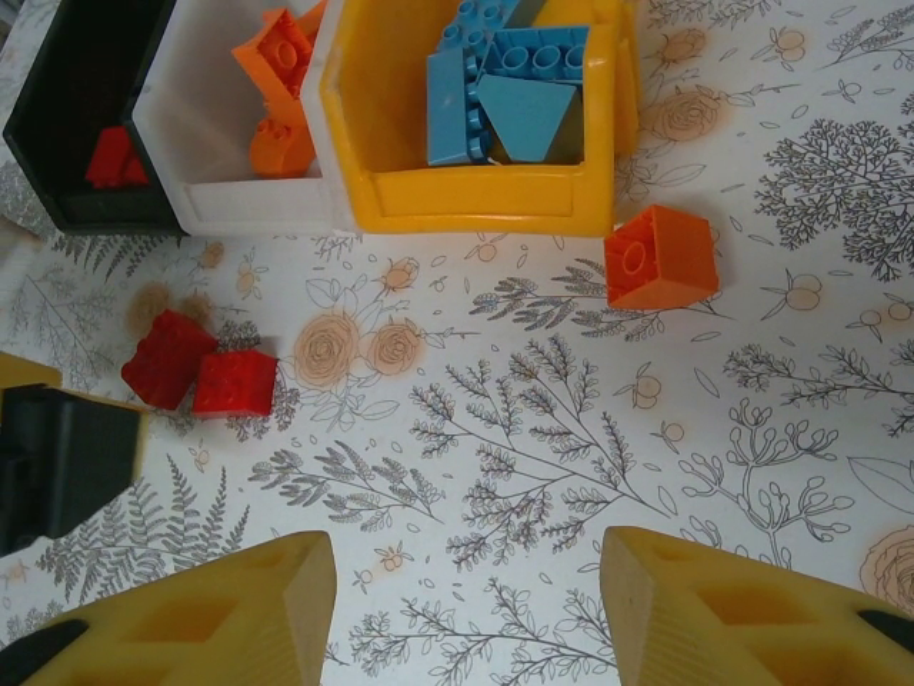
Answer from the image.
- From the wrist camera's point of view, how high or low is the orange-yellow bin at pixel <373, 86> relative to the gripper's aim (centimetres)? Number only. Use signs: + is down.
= -7.0
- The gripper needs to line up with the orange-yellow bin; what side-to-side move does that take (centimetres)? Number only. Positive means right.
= -3.9
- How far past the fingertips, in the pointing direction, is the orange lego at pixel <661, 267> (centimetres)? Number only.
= 12.6
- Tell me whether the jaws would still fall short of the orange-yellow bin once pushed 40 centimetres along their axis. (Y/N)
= N
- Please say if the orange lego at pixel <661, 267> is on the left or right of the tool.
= right
